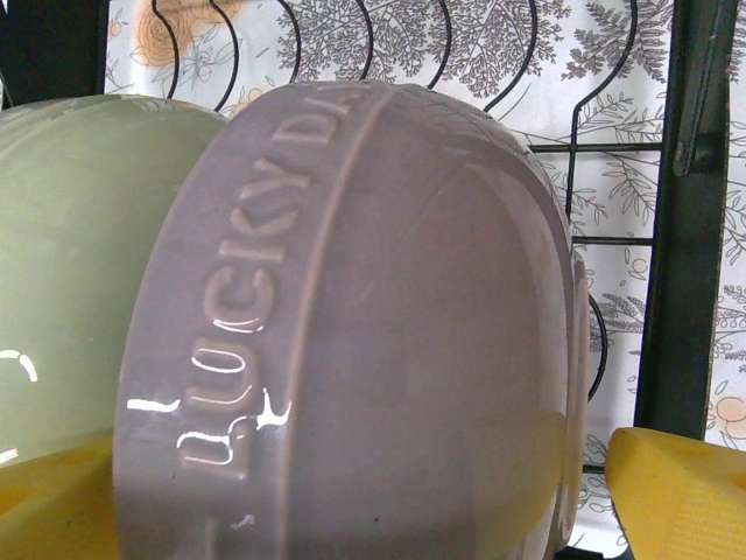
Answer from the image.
Question: on the wrist cam picture how far up or down is the dish rack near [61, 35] from where the fingers aim
(Unit: m) Digits only. Positive means down.
Answer: -0.087

Question: Depth estimate for the dish rack, please. (Unit: m) Digits only.
Answer: 0.222

Question: Is the gripper currently to the right of the dish rack, so that it must move left?
Answer: yes

